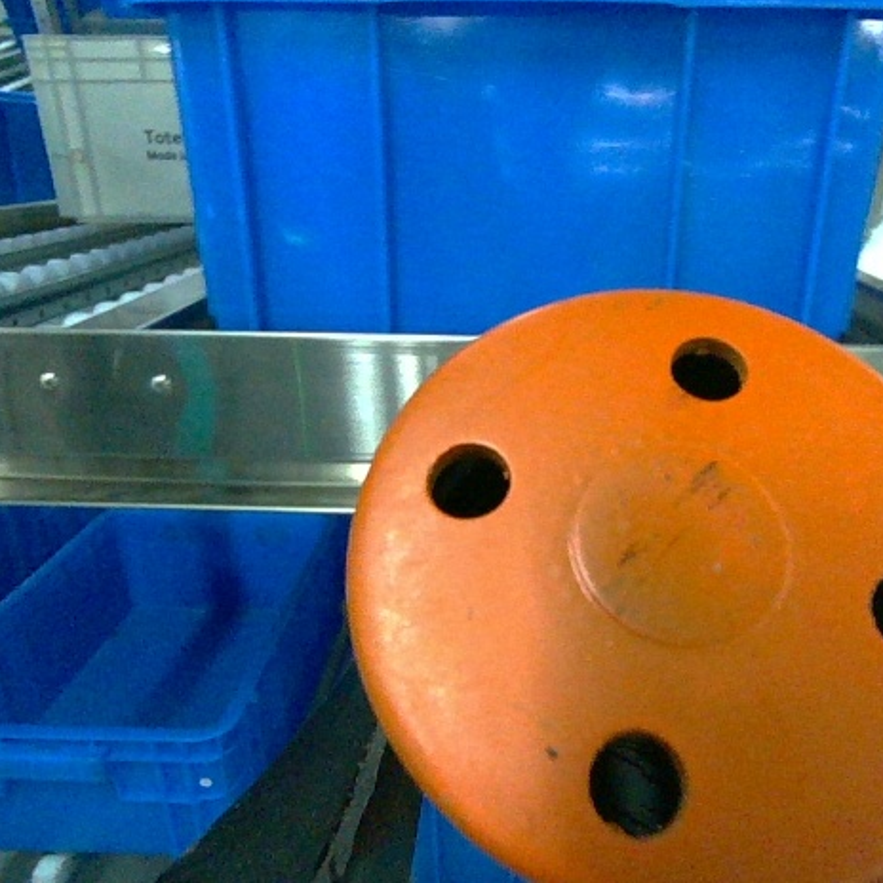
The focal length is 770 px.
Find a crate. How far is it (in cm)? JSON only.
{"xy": [431, 151], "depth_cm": 34.2}
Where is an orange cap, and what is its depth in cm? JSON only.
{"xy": [684, 606], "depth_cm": 7.5}
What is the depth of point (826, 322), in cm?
37.7
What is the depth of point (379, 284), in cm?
36.4
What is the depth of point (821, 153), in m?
0.342
